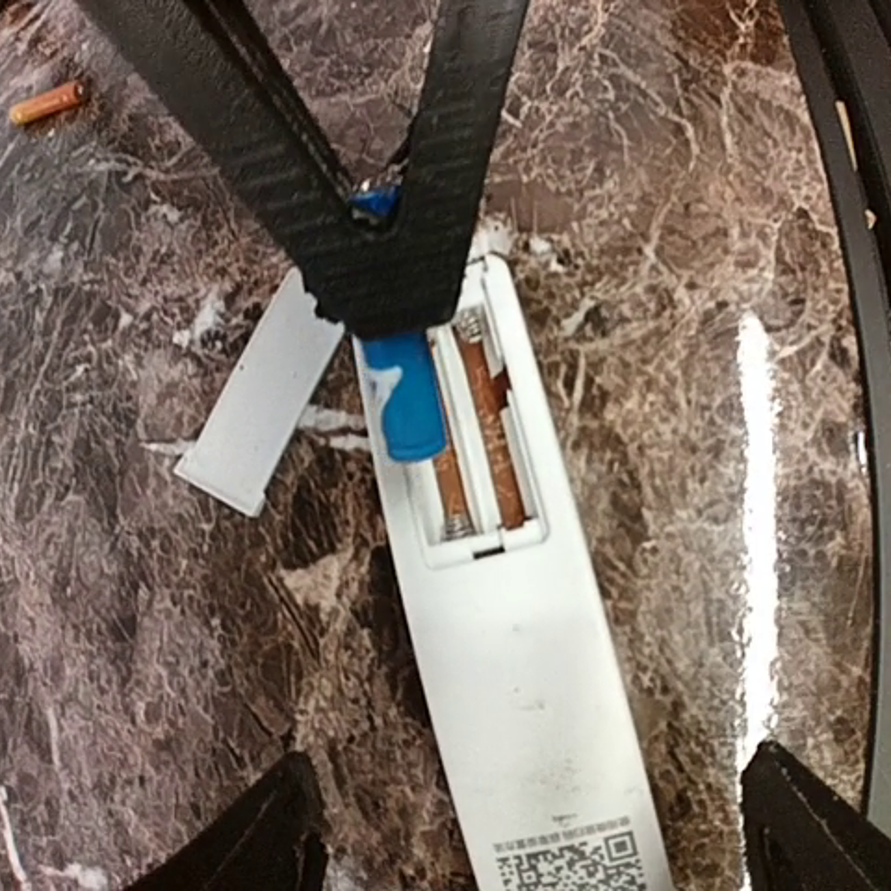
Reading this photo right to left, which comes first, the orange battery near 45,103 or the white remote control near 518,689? The white remote control
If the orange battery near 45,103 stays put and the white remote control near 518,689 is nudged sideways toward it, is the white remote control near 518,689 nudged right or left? Left
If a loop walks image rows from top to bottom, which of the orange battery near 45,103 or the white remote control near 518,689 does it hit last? The white remote control
